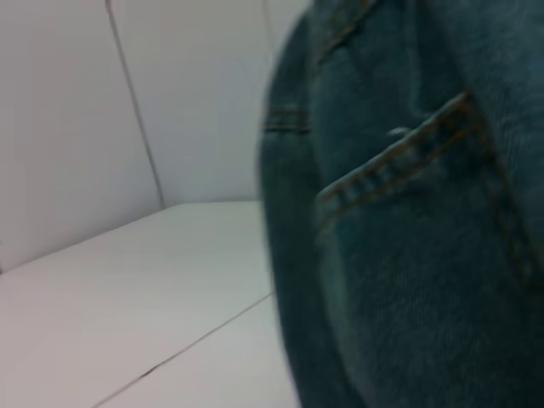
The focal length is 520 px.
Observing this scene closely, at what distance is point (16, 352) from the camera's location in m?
0.538

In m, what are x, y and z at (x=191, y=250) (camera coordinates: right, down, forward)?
(-0.109, 0.064, 0.758)

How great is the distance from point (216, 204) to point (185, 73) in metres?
0.264

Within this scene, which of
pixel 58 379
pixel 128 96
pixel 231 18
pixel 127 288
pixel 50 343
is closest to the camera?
pixel 58 379

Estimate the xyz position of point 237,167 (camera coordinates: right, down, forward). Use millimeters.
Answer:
(-56, -76, 1010)

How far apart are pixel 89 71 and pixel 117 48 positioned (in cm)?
9.0

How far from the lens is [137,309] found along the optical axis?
573 millimetres

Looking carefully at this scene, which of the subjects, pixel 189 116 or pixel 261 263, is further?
pixel 189 116

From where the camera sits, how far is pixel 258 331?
1.472ft

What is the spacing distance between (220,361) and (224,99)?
2.144ft

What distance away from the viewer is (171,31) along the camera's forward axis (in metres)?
0.998

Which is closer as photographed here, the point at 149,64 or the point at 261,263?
the point at 261,263

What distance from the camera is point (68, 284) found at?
29.29 inches

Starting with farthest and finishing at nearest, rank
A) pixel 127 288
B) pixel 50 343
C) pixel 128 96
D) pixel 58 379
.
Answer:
pixel 128 96 → pixel 127 288 → pixel 50 343 → pixel 58 379

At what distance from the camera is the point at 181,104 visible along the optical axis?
1044 millimetres

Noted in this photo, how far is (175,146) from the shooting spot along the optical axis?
3.570ft

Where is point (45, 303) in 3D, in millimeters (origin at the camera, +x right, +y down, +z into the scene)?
(-287, 126, 679)

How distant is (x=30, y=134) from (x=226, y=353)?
0.667 metres

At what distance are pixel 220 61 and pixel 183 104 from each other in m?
0.133

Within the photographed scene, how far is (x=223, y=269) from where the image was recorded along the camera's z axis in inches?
24.96

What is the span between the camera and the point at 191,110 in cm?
103.3

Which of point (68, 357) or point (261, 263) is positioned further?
point (261, 263)

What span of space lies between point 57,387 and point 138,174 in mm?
707
